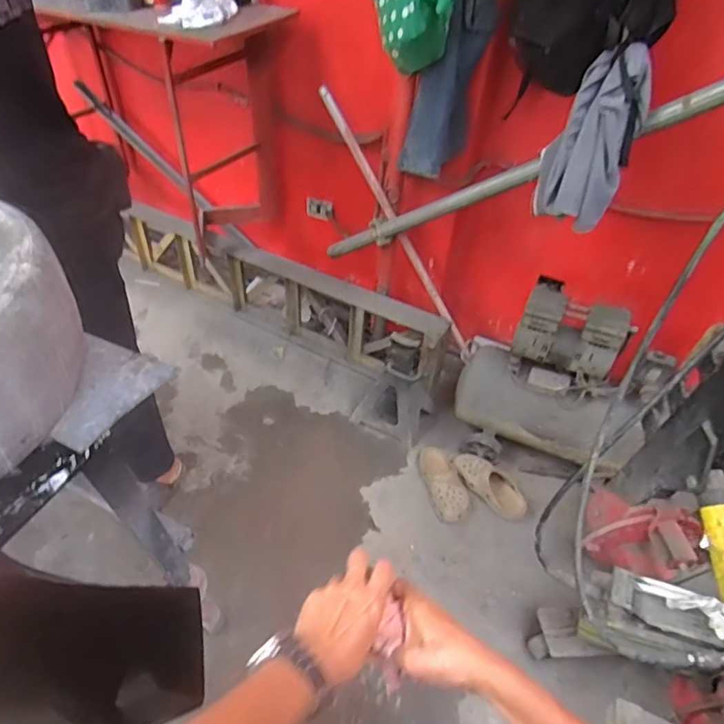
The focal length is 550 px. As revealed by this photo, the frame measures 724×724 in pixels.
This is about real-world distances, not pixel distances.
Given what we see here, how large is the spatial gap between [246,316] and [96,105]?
104.8 centimetres

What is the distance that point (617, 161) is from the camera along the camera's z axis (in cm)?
123.1

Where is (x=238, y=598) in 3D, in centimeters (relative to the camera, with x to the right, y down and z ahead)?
(-36.2, 69.7, 151.1)

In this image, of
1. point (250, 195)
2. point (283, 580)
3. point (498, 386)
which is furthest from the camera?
point (250, 195)

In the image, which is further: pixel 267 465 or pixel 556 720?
pixel 267 465

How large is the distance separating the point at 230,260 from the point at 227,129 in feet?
1.566

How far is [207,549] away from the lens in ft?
5.185

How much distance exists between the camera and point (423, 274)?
181.4 centimetres

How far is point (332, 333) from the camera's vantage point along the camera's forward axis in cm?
210.5

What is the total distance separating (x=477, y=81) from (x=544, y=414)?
92.9cm

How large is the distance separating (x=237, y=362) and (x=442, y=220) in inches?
35.67

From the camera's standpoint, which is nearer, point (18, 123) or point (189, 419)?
point (18, 123)

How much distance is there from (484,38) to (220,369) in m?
1.326

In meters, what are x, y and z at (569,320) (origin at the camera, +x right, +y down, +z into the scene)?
(0.545, -0.099, 1.552)

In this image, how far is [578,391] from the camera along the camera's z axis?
1.623 meters

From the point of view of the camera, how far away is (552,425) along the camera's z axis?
168.4 centimetres

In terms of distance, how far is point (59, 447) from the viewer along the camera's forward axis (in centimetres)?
67.0

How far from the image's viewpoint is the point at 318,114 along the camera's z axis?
6.530 ft

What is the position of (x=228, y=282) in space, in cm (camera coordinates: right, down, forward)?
(-55.3, -31.6, 221.8)

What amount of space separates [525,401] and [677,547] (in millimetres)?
551

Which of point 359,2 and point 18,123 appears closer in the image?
point 18,123

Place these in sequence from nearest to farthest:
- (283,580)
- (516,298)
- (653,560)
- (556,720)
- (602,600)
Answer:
(556,720) < (602,600) < (653,560) < (283,580) < (516,298)

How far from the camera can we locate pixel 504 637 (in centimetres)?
145.0
